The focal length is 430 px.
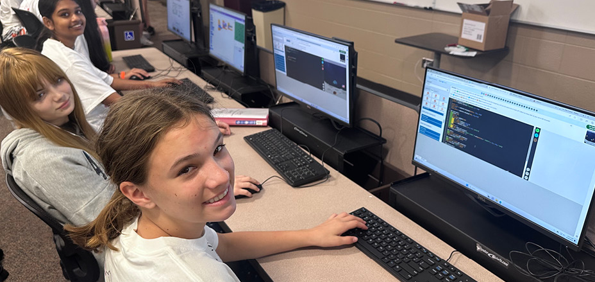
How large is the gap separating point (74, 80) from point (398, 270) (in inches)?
67.7

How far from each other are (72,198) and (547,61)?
9.15 feet

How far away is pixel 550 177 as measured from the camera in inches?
40.3

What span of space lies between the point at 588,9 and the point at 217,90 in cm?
220

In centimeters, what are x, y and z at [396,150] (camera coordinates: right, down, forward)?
(38, 4, 165)

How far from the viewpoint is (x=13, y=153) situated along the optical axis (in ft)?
4.13

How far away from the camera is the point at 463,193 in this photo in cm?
136

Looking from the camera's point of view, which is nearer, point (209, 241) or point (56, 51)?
point (209, 241)

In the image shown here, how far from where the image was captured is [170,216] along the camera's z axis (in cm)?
90

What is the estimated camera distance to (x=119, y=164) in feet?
2.91

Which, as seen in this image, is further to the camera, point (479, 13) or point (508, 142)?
point (479, 13)

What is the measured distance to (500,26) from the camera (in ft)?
9.23

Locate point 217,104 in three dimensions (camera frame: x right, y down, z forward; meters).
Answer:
(-0.42, -0.19, 2.27)

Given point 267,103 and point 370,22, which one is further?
point 370,22

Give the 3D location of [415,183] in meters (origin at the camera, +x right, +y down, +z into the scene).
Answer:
(0.39, 0.14, 1.42)

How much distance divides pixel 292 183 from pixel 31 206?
0.78 meters

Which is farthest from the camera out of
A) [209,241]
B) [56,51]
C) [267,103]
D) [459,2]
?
[459,2]

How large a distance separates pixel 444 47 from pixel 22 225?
2.92 m

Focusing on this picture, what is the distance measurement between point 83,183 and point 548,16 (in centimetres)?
275

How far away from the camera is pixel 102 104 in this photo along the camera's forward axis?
2178mm

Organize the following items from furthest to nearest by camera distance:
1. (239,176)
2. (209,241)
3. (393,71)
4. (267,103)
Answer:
(393,71)
(267,103)
(239,176)
(209,241)

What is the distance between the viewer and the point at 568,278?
1000 mm
